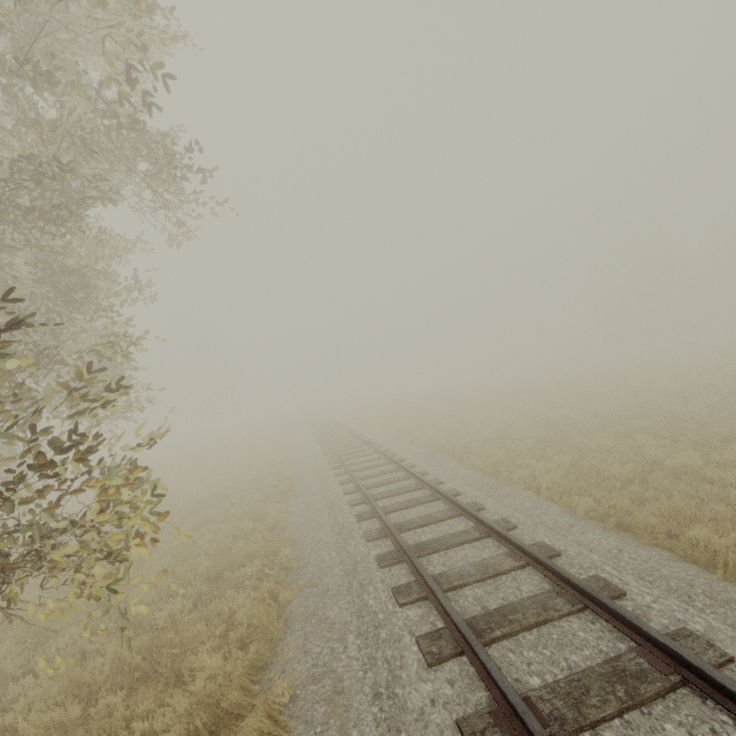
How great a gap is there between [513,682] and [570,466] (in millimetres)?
8419

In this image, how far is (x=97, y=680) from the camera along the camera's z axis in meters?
4.92

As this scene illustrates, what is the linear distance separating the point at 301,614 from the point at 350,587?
0.82 meters

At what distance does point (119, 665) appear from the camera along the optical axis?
17.2ft

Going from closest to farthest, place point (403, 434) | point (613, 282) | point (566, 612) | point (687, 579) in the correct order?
1. point (566, 612)
2. point (687, 579)
3. point (403, 434)
4. point (613, 282)

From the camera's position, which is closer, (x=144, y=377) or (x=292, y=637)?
(x=292, y=637)

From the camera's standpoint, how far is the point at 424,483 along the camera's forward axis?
950 centimetres

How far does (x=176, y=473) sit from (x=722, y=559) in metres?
22.0

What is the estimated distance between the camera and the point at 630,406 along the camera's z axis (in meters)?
16.1

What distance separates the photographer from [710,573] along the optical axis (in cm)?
479

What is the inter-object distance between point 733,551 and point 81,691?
9040 mm

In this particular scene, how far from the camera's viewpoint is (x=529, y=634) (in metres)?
4.02

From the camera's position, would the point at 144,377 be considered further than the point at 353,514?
Yes

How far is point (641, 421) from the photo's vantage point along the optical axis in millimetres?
12367

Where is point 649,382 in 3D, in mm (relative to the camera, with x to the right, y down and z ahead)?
(16356, 836, 21406)

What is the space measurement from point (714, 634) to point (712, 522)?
322cm

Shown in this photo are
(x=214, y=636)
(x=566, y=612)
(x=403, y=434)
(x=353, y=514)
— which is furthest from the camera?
(x=403, y=434)

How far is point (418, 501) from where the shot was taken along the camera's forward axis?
27.7ft

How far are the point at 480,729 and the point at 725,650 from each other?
95.6 inches

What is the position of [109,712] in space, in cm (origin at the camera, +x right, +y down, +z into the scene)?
(-324, 432, 462)

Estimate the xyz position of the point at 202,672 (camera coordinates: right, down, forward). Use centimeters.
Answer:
(-209, 385, 466)

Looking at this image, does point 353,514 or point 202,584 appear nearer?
point 202,584

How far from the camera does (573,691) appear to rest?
321cm
